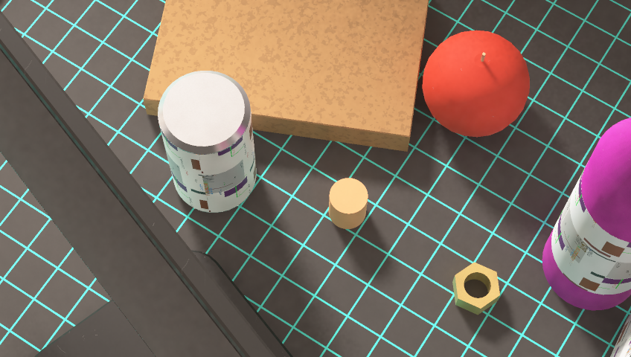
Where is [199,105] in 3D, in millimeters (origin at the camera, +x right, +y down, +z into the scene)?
(-82, -51, 891)

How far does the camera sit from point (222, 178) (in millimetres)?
927

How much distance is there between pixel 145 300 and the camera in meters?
0.618

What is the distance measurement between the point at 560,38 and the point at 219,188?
324mm

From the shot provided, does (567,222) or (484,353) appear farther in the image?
(484,353)

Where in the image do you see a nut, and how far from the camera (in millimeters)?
[481,276], 961 millimeters

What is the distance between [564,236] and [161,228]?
50.7cm

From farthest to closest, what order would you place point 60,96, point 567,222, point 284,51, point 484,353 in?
point 284,51
point 484,353
point 567,222
point 60,96

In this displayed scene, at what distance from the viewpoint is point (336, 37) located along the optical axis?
101.9cm

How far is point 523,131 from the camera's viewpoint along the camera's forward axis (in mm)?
1020

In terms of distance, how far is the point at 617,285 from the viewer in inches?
35.67

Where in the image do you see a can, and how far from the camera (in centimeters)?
(208, 140), 88.1 centimeters

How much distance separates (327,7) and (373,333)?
27.2cm

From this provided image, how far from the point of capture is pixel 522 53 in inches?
41.25

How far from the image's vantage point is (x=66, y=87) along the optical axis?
103.3 cm

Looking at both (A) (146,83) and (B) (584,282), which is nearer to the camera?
(B) (584,282)

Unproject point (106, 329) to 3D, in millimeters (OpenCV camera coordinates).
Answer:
(-157, 113, 943)

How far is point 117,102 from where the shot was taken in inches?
40.46

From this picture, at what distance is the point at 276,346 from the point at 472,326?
15.0 centimetres
